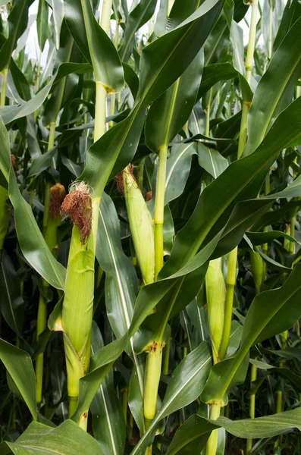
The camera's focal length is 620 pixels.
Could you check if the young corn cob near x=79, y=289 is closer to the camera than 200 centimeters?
Yes.
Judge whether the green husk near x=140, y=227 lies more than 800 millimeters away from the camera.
Yes.
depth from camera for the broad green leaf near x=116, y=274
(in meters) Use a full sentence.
The estimated depth of the broad green leaf near x=116, y=274 from the camera is 1.106 meters.
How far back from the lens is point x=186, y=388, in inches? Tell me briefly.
Point x=186, y=388 is at a depth of 42.0 inches.
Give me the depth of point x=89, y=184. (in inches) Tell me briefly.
Point x=89, y=184 has a depth from the camera of 37.9 inches.
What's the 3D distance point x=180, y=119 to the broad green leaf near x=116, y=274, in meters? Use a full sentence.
The actual distance between point x=180, y=119 and the broad green leaf near x=116, y=274 is close to 0.296 meters.
